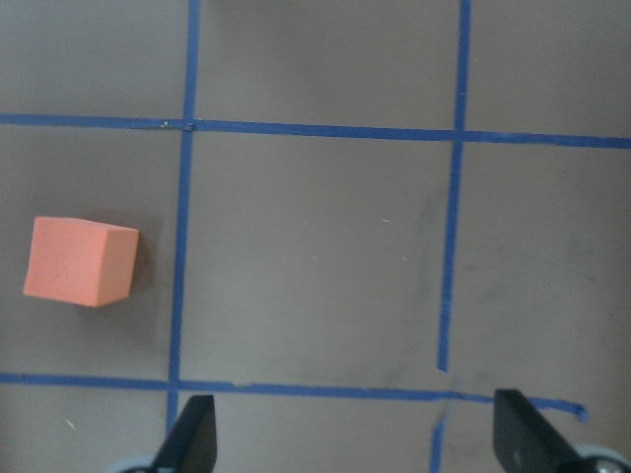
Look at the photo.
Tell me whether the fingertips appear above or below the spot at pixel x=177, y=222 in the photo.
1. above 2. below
2.
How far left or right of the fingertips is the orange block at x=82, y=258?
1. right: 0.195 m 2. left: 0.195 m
2.
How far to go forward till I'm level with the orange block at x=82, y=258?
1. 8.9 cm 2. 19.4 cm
2.
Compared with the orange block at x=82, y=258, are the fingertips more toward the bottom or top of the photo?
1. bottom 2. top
1.
